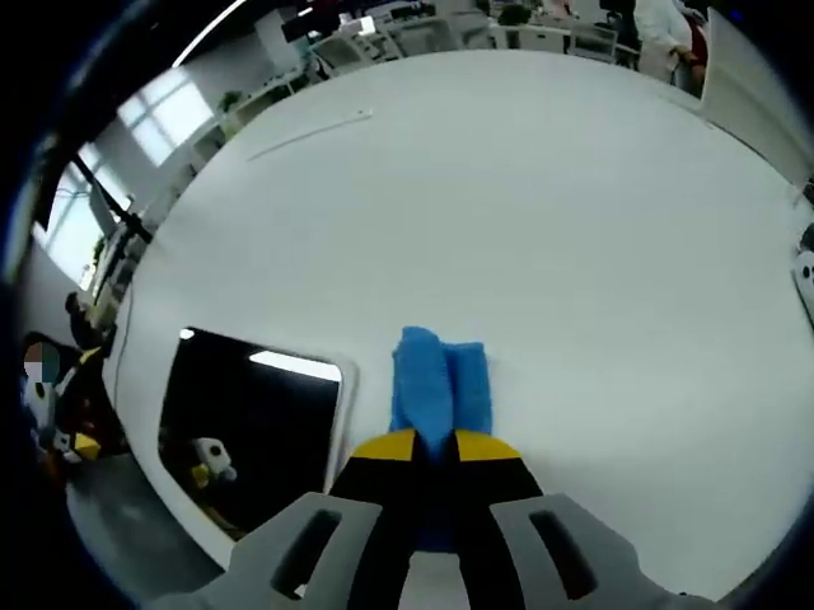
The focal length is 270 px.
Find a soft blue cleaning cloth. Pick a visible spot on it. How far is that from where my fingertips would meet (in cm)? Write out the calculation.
Where the fingertips would meet: pixel (443, 421), depth ≈ 12.8 cm
Soft blue cleaning cloth: pixel (441, 394), depth ≈ 10.6 cm
Ahead = object depth − fingertip depth = 10.6 − 12.8 = -2.2 cm
Right of the fingertips ≈ -0.3 cm
Down from the fingertips ≈ -2.2 cm
Straight-line distance = √(ahead² + right² + down²) = √((-2.2)² + (-0.3)² + (-2.2)²) = 3.1 cm
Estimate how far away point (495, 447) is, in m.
0.086
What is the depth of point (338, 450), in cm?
12.7
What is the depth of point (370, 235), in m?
0.197
